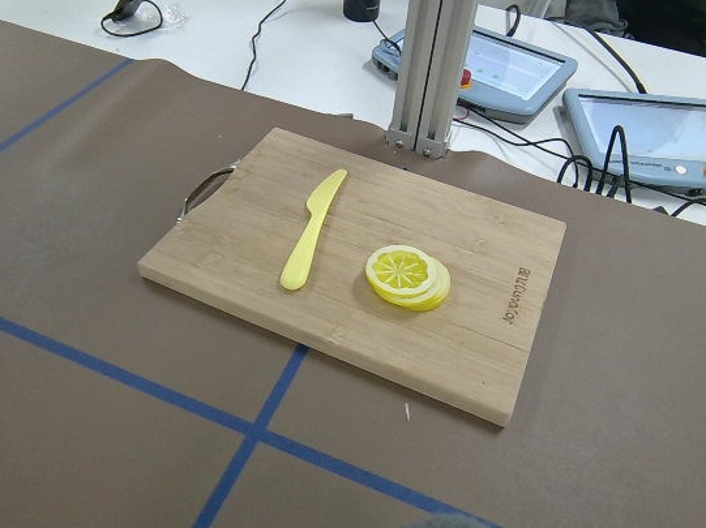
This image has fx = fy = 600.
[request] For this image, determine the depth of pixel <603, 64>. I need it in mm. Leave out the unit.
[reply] 1092
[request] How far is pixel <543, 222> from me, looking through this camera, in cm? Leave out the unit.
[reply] 58.7
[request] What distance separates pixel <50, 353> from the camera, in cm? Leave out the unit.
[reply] 46.2
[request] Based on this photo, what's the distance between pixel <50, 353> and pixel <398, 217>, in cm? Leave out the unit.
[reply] 31.7
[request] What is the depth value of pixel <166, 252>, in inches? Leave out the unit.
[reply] 20.6
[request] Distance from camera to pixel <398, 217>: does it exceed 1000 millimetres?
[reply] No
